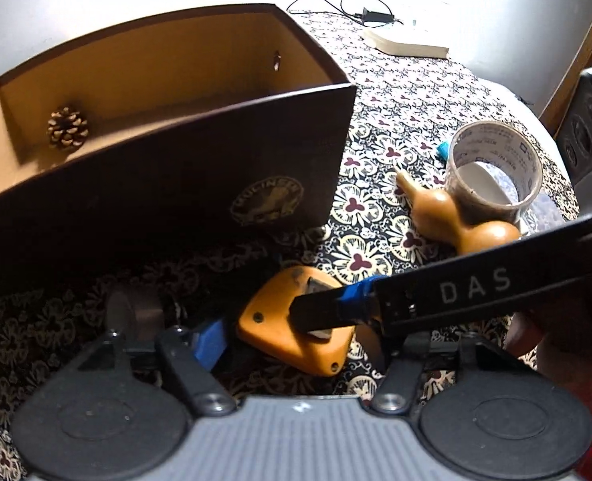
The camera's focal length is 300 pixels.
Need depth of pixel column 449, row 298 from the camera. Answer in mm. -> 75 millimeters
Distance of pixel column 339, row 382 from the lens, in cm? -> 15.8 centimeters
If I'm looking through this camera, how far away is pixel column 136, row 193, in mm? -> 118 millimeters
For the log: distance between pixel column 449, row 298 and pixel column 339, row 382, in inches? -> 4.3 inches
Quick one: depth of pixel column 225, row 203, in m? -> 0.150 meters
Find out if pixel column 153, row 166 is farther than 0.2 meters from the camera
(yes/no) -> No
